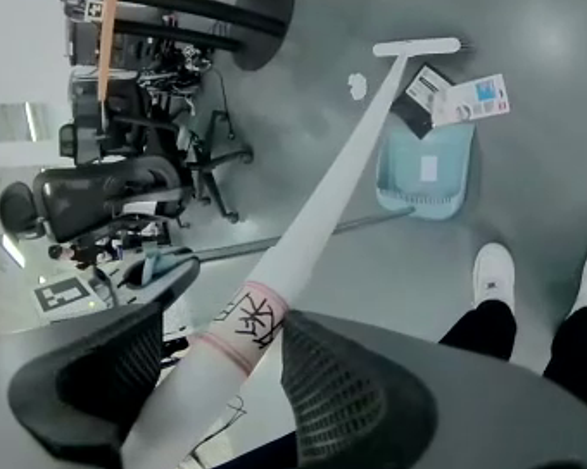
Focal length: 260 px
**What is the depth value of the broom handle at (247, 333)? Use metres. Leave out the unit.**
0.106

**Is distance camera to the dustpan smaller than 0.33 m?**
no

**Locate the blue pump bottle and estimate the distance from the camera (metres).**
not found

